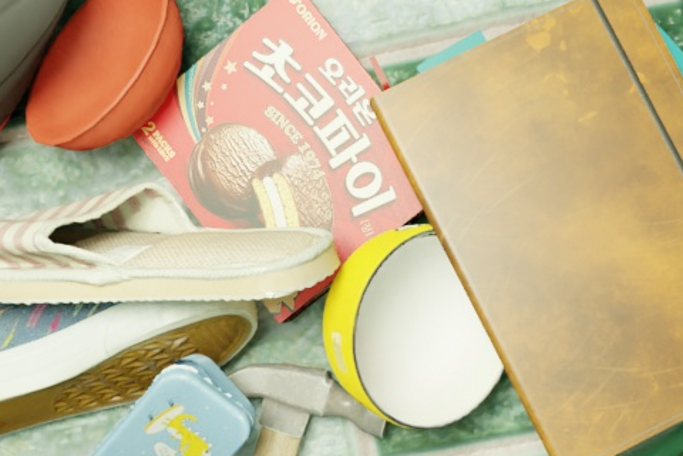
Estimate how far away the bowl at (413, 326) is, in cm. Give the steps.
Edges: (359, 247), (450, 424)
Real size ≈ 11.6 cm
Size in the image = √((450 − 359)² + (424 − 247)²) = 199 px
Focal length ≈ 1310 px
Depth = focal length × real size / size in the image = 1310 × 11.6 / 199 = 76.4 cm
